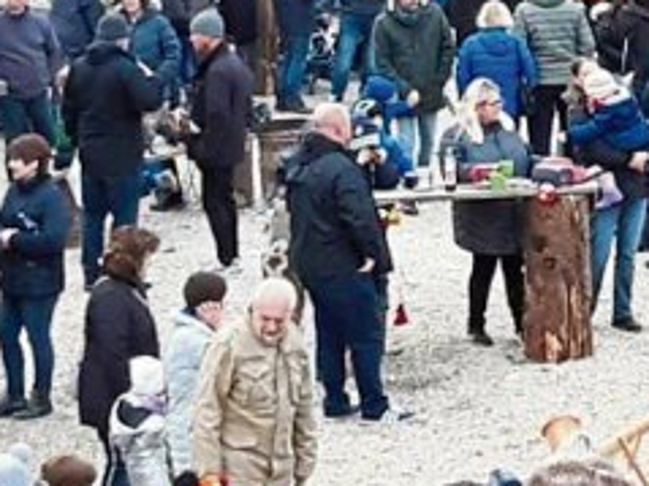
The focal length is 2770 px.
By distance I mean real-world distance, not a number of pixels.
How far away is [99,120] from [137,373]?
14.7ft

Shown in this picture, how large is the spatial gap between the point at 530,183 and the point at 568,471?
5237mm

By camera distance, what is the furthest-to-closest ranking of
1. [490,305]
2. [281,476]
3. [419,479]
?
[490,305] > [419,479] > [281,476]

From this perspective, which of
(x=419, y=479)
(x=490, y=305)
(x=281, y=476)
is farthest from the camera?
(x=490, y=305)

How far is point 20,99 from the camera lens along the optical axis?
16927 millimetres

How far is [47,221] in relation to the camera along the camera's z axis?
1265 cm

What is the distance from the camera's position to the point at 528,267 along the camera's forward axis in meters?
13.9

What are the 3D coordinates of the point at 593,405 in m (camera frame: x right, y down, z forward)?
(1.27, 0.77, 13.08)

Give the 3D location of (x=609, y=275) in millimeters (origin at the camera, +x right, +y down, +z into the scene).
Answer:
(1575, 181, 15270)

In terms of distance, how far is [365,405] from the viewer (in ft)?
42.9

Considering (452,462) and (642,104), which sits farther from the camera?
(642,104)

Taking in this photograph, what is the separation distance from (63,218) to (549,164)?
2.67 meters

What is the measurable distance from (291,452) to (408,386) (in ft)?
12.3

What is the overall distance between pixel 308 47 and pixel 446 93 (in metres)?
1.86

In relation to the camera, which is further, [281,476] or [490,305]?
[490,305]

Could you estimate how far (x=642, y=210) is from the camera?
14.4m

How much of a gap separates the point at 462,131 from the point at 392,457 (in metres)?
2.32

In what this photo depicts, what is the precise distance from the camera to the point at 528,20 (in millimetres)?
16720

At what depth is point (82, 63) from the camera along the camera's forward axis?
14898mm

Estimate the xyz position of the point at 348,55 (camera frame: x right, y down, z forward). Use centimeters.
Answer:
(17, -134, 1978)

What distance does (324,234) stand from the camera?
12.8 metres

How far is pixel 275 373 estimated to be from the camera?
9.99 meters
